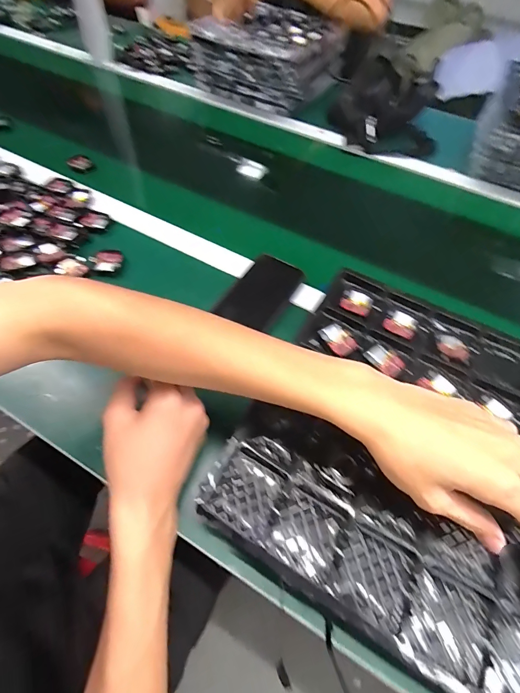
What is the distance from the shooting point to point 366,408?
0.802ft

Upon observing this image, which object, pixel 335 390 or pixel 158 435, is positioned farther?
pixel 158 435

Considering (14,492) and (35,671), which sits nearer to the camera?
(35,671)

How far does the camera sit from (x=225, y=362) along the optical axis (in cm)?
24.9

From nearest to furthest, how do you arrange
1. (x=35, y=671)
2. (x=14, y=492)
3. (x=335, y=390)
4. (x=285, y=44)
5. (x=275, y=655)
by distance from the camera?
(x=335, y=390) < (x=35, y=671) < (x=14, y=492) < (x=285, y=44) < (x=275, y=655)

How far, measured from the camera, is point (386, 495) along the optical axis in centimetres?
30.7

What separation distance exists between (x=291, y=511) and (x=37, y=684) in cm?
35.0

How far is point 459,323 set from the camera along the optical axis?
409 mm

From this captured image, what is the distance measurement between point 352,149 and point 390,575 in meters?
0.729

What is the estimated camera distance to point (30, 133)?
69.3 centimetres

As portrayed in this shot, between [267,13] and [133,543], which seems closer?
[133,543]

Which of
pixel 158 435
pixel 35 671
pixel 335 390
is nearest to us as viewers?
pixel 335 390

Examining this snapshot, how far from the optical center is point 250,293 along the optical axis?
487 millimetres

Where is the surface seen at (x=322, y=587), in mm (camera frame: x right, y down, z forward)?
(48, 184, 260)

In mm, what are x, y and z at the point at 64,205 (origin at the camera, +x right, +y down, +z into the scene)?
(-312, -225, 544)

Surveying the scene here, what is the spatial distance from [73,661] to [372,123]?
3.145 feet

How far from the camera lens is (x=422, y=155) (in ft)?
2.339

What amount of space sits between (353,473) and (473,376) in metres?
0.176

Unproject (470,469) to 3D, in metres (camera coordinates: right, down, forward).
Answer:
(0.140, 0.082, 0.227)

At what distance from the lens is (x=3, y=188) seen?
538 millimetres

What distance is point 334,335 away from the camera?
1.300ft

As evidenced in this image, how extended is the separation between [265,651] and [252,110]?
1268 millimetres

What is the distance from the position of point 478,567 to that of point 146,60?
3.926 ft
